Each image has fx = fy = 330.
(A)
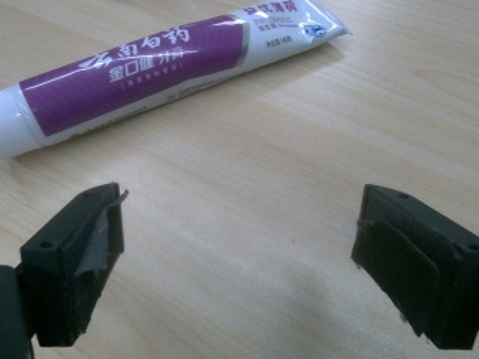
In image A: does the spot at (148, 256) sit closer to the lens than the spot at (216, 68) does yes
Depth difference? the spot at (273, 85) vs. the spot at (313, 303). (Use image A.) 5.4 centimetres
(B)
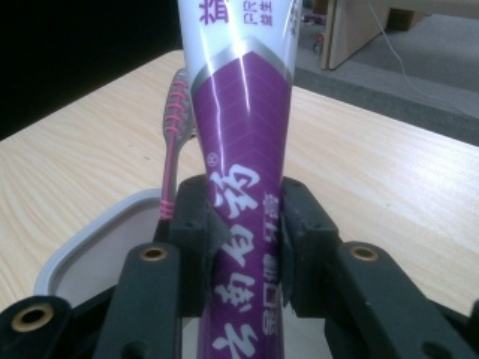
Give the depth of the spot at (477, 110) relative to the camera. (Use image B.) 143.0 centimetres
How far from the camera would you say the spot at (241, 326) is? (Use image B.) 8.0 centimetres
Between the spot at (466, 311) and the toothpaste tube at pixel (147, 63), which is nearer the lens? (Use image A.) the spot at (466, 311)
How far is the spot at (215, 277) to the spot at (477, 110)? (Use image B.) 169.8 centimetres
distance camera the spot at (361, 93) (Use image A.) 18.5 centimetres
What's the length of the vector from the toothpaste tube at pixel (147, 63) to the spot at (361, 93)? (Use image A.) 11.5 centimetres
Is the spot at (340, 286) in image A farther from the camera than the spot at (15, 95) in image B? no
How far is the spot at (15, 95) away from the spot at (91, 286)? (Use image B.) 43.5 centimetres
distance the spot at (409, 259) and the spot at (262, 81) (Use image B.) 22.1 centimetres
